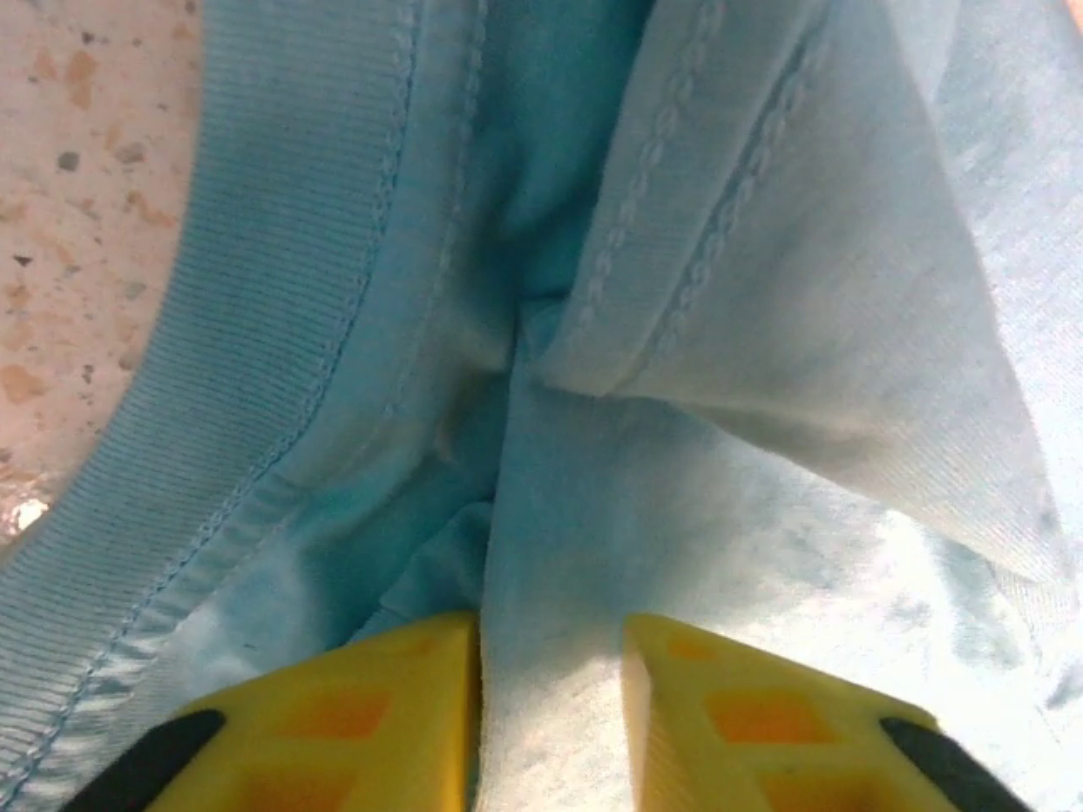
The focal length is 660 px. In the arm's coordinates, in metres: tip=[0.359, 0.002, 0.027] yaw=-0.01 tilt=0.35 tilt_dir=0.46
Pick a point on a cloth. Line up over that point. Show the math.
Cloth: pixel (581, 313)
Where the gripper would land: (536, 617)
Error right in the image: about 0.007 m
Error up in the image: about 0.046 m
Image right, in the arm's axes = (cos(yaw), sin(yaw)) = (cos(-0.01), sin(-0.01)) = (1.000, -0.010)
Image up, in the arm's axes = (-sin(yaw), cos(yaw)) = (0.010, 1.000)
Move = error right * image right + error up * image up = 0.007 * (1.000, -0.010) + 0.046 * (0.010, 1.000) = (0.007, 0.046) m
Goal = tip + move = (0.359, 0.002) + (0.007, 0.046) = (0.366, 0.048) m
Distance to move = sqrt(0.007^2 + 0.046^2) = 0.047 m
Lined up already (within 0.02 m)? 0.047 >= 0.02, so no
